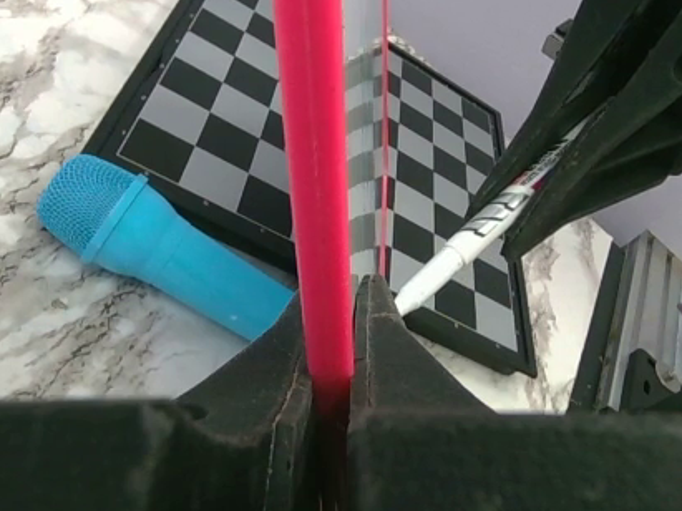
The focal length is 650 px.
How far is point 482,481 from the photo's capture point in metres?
0.032

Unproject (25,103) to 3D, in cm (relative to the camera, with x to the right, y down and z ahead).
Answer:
(-17.6, -8.5, 36.5)

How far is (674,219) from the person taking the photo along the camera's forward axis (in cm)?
69.0

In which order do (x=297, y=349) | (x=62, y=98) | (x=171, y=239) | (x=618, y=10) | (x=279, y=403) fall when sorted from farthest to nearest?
(x=62, y=98), (x=171, y=239), (x=618, y=10), (x=297, y=349), (x=279, y=403)

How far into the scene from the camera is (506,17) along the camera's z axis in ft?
2.192

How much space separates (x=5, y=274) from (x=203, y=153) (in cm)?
13.2

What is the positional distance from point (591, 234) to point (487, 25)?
0.250 meters

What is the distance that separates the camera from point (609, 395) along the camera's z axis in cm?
51.0

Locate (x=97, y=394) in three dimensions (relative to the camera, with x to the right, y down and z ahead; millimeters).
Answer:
(-108, 61, 298)

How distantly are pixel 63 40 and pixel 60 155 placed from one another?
0.098 metres

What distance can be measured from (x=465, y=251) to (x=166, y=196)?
0.209 metres

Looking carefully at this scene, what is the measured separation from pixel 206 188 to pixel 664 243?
55.1 cm

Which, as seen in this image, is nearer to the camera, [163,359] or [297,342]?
[297,342]

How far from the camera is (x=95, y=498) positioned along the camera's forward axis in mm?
33

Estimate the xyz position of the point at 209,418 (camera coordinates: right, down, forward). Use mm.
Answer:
(-14, 18, 72)

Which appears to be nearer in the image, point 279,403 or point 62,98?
point 279,403

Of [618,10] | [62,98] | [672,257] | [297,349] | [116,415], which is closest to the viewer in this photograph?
[116,415]

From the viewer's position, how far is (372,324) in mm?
111

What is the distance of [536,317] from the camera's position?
519mm

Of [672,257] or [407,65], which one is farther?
[672,257]

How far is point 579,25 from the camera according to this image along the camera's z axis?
0.651 feet

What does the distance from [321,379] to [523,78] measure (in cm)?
67.0

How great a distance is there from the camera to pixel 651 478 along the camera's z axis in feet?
0.105
